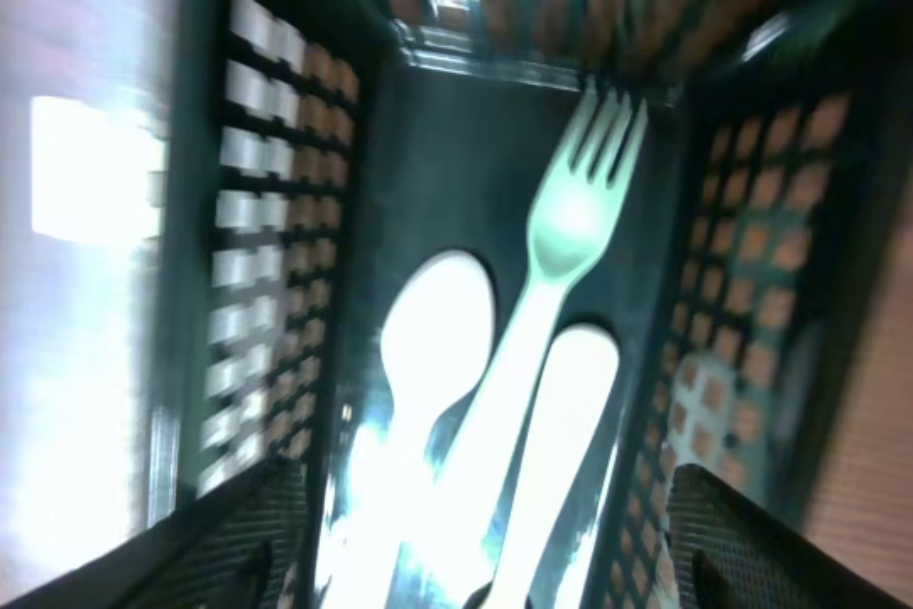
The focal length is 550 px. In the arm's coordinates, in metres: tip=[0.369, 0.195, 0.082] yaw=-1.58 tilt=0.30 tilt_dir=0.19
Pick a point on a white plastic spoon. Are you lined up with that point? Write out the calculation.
White plastic spoon: at (440, 322)
Where the gripper would land: (498, 378)
Error right in the picture ≈ -0.019 m
Error up in the picture ≈ 0.018 m
Picture right, in the arm's axes = (cos(yaw), sin(yaw)) = (cos(-1.58), sin(-1.58)) = (-0.009, -1.000)
Picture up, in the arm's axes = (-sin(yaw), cos(yaw)) = (1.000, -0.009)
Move = error right × picture right + error up × picture up = -0.019 × (-0.009, -1.000) + 0.018 × (1.000, -0.009) = (0.018, 0.019) m
Goal = tip + move = (0.369, 0.195) + (0.018, 0.019) = (0.387, 0.214) m
Distance to move = √(0.018² + 0.019²) = 0.026 m
Lined up (within 0.02 m)? 0.026 ≥ 0.02, so no
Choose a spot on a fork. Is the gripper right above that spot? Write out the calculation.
Fork: at (575, 212)
Where the gripper would land: (498, 378)
Error right in the picture ≈ 0.023 m
Error up in the picture ≈ 0.052 m
Picture right, in the arm's axes = (cos(yaw), sin(yaw)) = (cos(-1.58), sin(-1.58)) = (-0.009, -1.000)
Picture up, in the arm's axes = (-sin(yaw), cos(yaw)) = (1.000, -0.009)
Move = error right × picture right + error up × picture up = 0.023 × (-0.009, -1.000) + 0.052 × (1.000, -0.009) = (0.052, -0.023) m
Goal = tip + move = (0.369, 0.195) + (0.052, -0.023) = (0.421, 0.172) m
Distance to move = √(0.052² + (-0.023)²) = 0.057 m
Lined up (within 0.02 m)? 0.057 ≥ 0.02, so no
